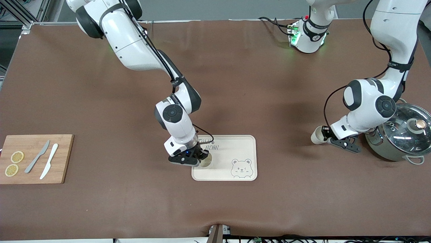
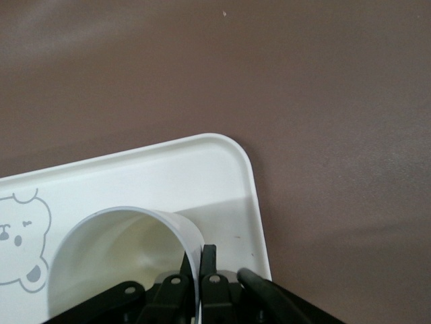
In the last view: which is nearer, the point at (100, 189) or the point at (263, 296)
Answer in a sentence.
Pretty sure it's the point at (263, 296).
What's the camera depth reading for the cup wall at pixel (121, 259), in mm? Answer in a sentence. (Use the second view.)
The camera is 182 millimetres from the cup wall at pixel (121, 259).
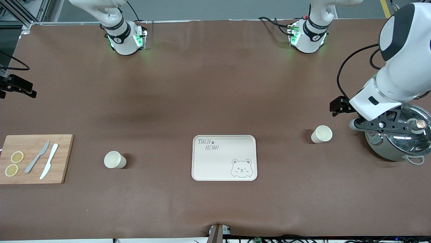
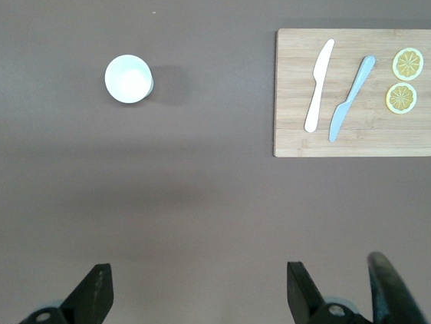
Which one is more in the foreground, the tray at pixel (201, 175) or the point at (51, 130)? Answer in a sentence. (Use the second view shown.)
The tray at pixel (201, 175) is closer to the camera.
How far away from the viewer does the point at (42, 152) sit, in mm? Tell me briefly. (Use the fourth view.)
582 millimetres or so.
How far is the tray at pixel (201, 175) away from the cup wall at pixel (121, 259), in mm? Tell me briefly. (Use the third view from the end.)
roughly 83 millimetres
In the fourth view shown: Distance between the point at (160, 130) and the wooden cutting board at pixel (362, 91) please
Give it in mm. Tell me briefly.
Estimated: 393 millimetres.
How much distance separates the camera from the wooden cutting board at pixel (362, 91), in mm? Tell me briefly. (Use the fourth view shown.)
Around 554 millimetres.
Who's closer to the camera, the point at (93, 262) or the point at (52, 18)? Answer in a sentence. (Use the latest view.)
That's the point at (52, 18).
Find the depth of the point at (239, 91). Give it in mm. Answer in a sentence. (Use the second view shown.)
The camera is 210 millimetres from the point at (239, 91).
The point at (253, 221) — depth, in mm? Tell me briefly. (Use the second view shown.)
Close to 191 millimetres.
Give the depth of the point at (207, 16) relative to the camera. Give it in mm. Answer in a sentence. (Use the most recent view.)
It's 540 millimetres away.
